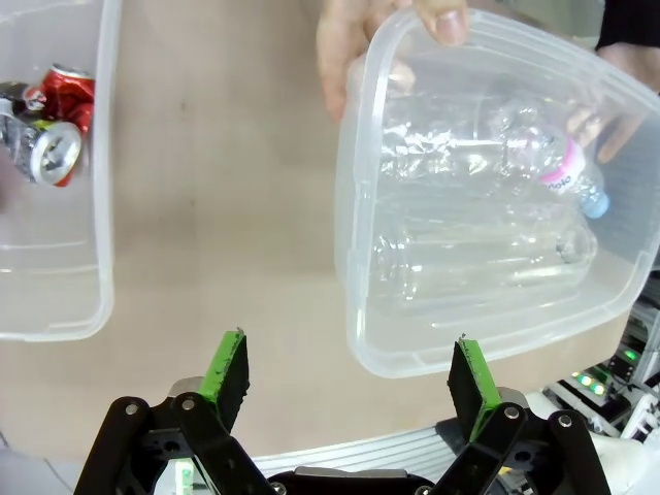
> What is the distance between the camera and pixel (324, 177)?
a) 36 cm
b) 66 cm
c) 20 cm
a
> what depth is the cans near (50, 131) at
a) 99 cm
b) 35 cm
c) 59 cm
d) 21 cm
d
> Of the two, pixel (154, 228) and pixel (311, 403), which one is farther back?
a) pixel (311, 403)
b) pixel (154, 228)
a
